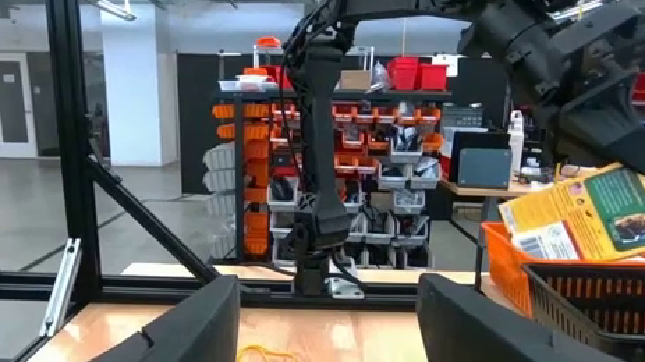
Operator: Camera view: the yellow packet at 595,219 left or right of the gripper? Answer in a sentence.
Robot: From the hand's current position, the yellow packet at 595,219 is to the right.
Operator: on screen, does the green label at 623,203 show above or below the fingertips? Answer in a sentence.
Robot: In the frame, the green label at 623,203 is above the fingertips.
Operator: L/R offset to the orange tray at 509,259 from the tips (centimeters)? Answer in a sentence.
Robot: The lateral move that lines the hand up with the orange tray at 509,259 is 18 centimeters right.
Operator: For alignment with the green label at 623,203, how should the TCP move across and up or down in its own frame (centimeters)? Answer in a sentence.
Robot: The in-plane displacement from the gripper axis to the green label at 623,203 amounts to 25 centimeters right and 6 centimeters down.
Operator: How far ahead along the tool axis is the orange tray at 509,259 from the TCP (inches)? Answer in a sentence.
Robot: To be level with the orange tray at 509,259, the gripper must still advance 10 inches.
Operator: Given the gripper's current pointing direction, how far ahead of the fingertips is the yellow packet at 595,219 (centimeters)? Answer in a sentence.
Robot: The along-axis distance from the fingertips to the yellow packet at 595,219 works out to 23 centimeters.
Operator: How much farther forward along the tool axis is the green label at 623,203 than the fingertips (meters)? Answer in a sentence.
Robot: The approach depth from the fingertips to the green label at 623,203 is about 0.23 meters.
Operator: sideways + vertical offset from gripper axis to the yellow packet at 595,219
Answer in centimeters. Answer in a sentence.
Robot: To center the yellow packet at 595,219 on the tool axis, the gripper moves 23 centimeters right and 7 centimeters down.
